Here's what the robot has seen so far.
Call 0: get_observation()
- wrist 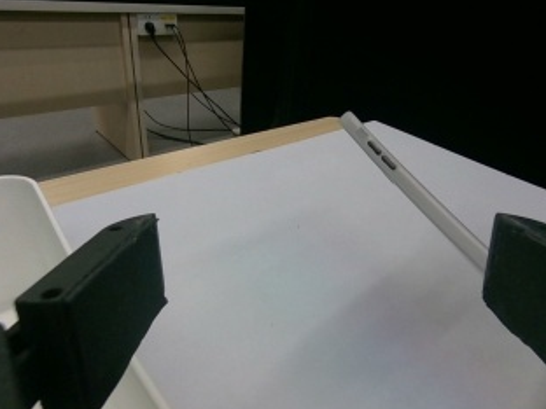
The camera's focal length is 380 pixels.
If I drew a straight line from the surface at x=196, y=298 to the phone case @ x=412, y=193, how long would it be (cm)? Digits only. 18.7
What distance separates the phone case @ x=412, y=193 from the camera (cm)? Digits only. 19.9
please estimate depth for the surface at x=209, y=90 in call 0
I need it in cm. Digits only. 184.1
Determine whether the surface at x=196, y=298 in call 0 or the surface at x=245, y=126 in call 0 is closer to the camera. surface at x=196, y=298 in call 0
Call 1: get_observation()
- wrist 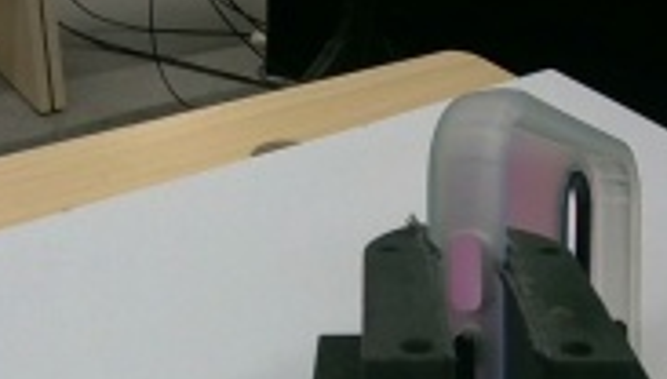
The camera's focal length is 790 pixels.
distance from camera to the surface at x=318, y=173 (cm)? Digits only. 47.1
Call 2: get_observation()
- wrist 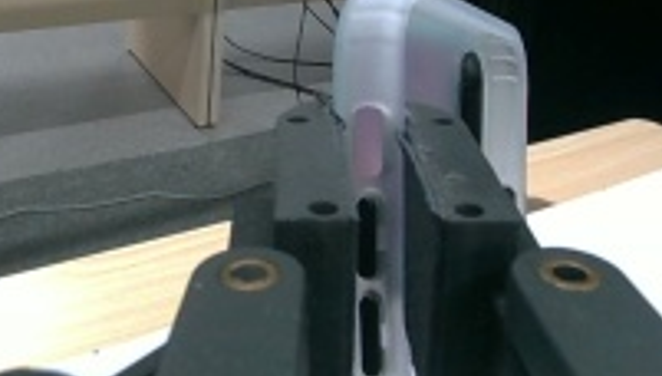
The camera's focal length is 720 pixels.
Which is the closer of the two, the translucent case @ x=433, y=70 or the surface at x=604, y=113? translucent case @ x=433, y=70
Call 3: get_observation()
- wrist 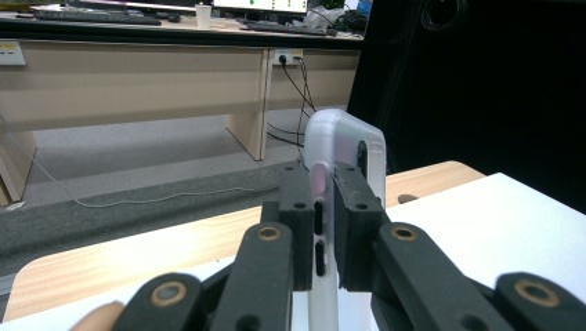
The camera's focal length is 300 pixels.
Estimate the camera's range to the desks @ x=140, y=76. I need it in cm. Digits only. 132.3
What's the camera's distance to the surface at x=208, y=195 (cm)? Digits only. 152.4
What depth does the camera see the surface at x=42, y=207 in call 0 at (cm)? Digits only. 22.9
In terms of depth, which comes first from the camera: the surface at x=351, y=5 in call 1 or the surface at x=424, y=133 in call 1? surface at x=424, y=133 in call 1
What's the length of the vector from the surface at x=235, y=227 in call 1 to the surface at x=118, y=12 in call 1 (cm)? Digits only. 191.8
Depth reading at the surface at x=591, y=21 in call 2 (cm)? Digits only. 138.1
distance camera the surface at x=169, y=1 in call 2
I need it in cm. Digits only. 162.2
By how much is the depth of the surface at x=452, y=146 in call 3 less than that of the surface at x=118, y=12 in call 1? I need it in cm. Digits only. 92.9
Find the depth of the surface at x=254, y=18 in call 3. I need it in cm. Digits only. 180.1
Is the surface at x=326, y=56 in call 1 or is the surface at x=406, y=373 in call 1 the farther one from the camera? surface at x=326, y=56 in call 1
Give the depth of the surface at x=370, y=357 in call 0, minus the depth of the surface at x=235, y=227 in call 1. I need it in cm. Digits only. -15.0
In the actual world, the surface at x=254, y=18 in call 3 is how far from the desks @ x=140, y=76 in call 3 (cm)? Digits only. 82.0
